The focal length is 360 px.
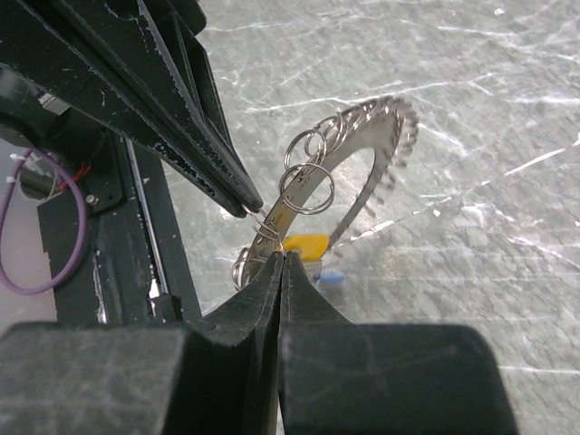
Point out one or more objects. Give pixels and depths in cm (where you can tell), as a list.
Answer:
- blue key (331, 275): 34.7 cm
- yellow key (304, 245)
- keyring (362, 145)

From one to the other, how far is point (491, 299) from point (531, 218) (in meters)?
0.086

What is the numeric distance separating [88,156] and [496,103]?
468 mm

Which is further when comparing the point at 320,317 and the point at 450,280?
the point at 450,280

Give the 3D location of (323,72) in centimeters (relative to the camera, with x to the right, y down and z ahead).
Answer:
(3.2, -17.2, 42.6)

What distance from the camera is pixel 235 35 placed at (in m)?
0.472

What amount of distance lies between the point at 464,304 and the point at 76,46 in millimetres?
329

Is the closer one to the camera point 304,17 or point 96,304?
point 96,304

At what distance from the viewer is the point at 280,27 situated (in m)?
0.461

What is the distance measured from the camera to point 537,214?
0.329m

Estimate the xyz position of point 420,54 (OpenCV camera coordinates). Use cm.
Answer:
(14.2, -18.6, 40.8)

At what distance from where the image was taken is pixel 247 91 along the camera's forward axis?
43.8cm

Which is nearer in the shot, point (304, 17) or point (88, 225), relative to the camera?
point (88, 225)

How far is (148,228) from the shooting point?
1.326ft

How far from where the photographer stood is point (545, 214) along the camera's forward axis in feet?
1.075

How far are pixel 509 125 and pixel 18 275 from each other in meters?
0.569

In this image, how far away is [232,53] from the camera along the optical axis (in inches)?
18.21

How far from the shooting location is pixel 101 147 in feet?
1.441
